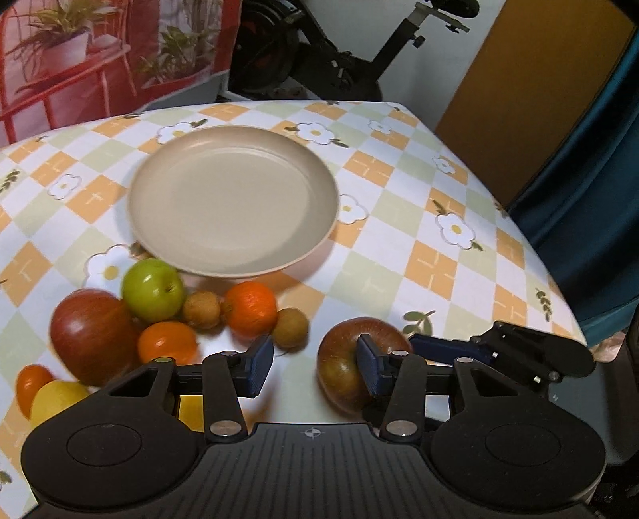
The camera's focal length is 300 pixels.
Operator: Range to the point at 372,345?
Robot: The point at 372,345 appears at a camera distance of 5.2 inches.
Operator: How far apart are the point at 165,373 and the point at 325,210 in real space, point to point?
Robot: As the crow flies, the point at 165,373 to the point at 325,210 is 8.6 inches.
Operator: Of the point at 116,152 and the point at 472,39, which one is farther from the camera?
Robot: Of the pair the point at 472,39 and the point at 116,152, the one farther out is the point at 472,39.
Operator: Am I right that the point at 165,373 is closer to the camera than the point at 325,210, or not?
Robot: Yes
Operator: Estimate the distance between the camera and the point at 488,263.
Robot: In this image, the depth of the point at 488,263 is roughly 12.1 inches.
Operator: Calculate the distance from the point at 488,263 to the point at 213,288.
Robot: The point at 488,263 and the point at 213,288 are 11.6 inches apart.
Operator: How far is it from the point at 372,345 over to the point at 116,152?
Robot: A straight line from the point at 372,345 to the point at 116,152 would be 13.4 inches long.
Operator: What is the depth value of the point at 213,288?
Robot: The camera depth at the point at 213,288 is 8.4 inches.
